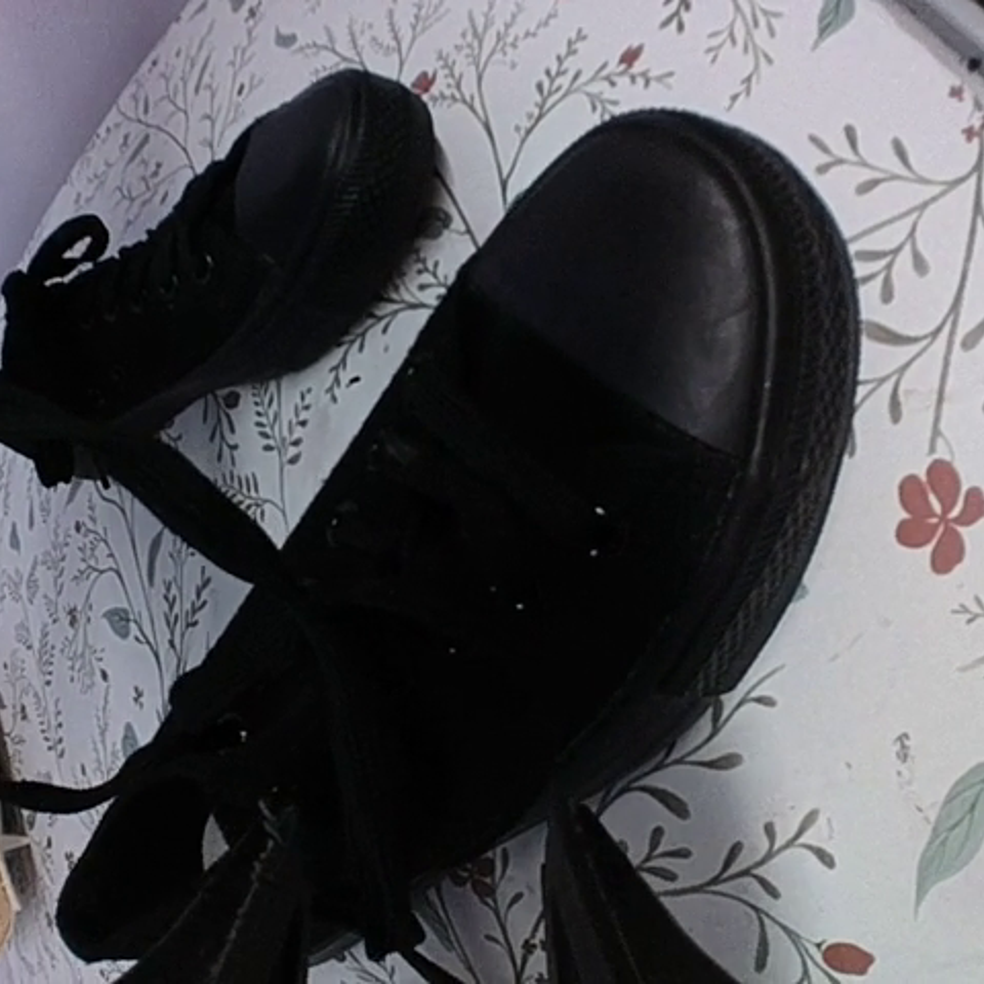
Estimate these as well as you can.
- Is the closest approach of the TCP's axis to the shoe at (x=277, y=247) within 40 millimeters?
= No.
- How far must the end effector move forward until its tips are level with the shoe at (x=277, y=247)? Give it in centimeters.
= 12.6
